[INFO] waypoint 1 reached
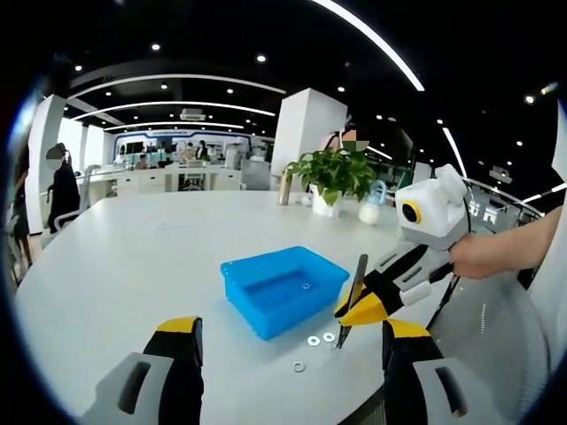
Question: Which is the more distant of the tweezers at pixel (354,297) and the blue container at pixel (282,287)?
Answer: the blue container

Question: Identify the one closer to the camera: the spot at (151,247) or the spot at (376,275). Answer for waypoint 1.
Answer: the spot at (376,275)

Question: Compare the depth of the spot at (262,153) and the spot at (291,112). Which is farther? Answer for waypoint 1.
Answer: the spot at (262,153)

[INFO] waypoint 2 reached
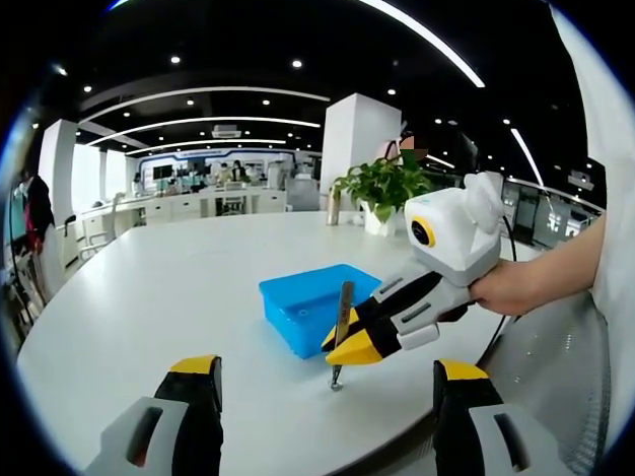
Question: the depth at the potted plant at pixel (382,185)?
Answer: about 28.0 inches

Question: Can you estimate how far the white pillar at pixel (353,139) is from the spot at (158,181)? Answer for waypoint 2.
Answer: about 174.4 inches

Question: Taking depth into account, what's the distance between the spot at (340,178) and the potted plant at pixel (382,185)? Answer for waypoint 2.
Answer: about 9.0 inches

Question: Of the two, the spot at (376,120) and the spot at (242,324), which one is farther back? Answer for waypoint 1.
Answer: the spot at (376,120)

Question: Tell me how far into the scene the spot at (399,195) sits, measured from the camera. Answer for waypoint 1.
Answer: about 7.0 inches

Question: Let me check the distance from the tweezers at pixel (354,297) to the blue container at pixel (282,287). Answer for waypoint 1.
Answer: about 6.2 inches

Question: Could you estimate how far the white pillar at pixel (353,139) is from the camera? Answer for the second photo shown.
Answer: about 113.0 inches

